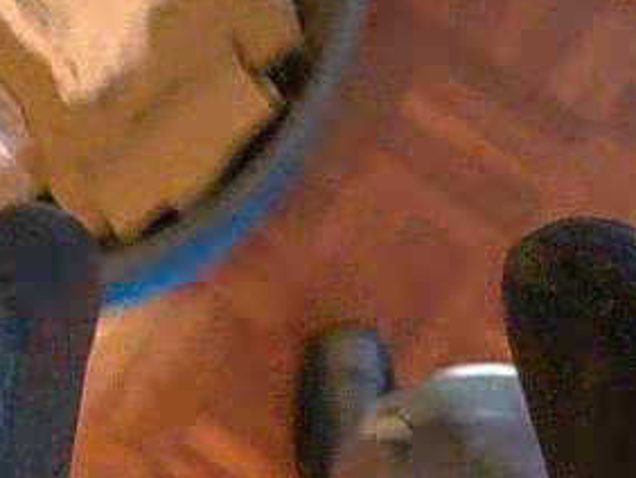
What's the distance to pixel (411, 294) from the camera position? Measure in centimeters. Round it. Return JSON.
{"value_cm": 66}
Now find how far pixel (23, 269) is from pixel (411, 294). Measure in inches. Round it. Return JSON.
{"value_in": 23}
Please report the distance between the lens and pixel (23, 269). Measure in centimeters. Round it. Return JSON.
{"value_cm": 8}
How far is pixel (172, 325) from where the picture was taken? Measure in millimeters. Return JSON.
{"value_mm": 655}
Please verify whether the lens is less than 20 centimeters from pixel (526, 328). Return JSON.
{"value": true}
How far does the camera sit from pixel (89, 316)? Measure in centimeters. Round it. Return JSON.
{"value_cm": 9}
